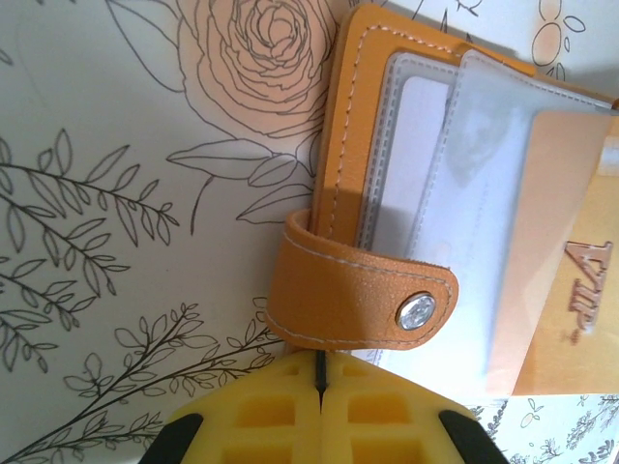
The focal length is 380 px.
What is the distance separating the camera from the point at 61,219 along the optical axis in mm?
62

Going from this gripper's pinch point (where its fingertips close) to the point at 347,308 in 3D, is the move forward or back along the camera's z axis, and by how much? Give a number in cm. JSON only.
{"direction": "back", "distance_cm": 2.1}

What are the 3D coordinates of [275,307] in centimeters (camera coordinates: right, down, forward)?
(-0.7, 1.5, 7.4)

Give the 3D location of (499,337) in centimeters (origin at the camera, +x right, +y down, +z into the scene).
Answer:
(5.5, 3.1, 11.0)

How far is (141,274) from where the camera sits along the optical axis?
0.070 meters

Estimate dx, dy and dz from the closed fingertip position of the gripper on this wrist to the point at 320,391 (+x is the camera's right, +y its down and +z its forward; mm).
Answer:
(0, -4, -23)

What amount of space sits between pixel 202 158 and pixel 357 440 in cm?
5.5

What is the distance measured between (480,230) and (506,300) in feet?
0.084

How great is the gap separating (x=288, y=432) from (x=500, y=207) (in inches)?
2.89

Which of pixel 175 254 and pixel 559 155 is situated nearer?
pixel 175 254

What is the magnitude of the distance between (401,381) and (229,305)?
0.039m

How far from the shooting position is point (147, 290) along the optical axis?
72 millimetres

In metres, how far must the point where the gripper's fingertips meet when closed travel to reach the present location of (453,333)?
0.039

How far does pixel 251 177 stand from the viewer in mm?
75

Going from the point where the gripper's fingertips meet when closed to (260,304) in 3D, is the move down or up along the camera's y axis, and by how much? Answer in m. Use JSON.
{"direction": "up", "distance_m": 0.018}

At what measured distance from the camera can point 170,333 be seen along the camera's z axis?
7.7 centimetres

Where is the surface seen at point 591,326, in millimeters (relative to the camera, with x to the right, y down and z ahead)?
(87, 29, 117)

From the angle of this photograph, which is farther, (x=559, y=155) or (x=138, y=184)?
(x=559, y=155)

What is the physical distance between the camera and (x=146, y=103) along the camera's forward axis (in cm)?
6.3

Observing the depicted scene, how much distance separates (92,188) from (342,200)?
0.046m

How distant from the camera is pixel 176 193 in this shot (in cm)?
6.9

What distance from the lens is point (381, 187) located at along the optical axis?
81mm

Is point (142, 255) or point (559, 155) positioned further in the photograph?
point (559, 155)

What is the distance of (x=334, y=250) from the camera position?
6.8cm

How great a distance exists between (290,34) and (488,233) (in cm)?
6.7
